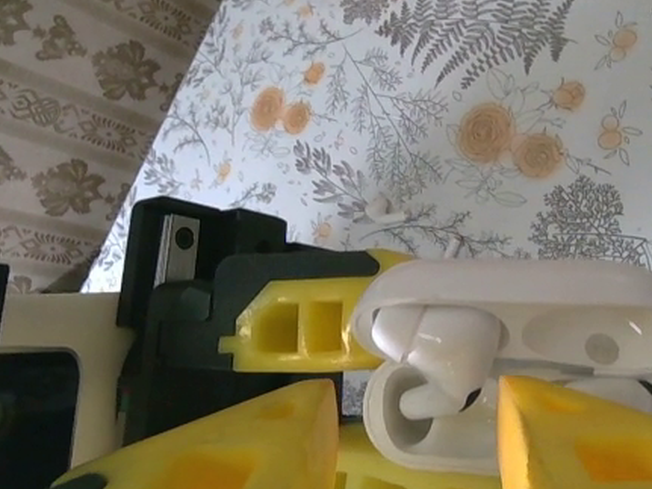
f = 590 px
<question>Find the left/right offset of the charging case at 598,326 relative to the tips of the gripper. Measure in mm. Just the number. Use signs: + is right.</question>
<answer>32</answer>
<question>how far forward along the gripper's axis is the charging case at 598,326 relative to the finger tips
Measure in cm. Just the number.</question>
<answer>1.3</answer>
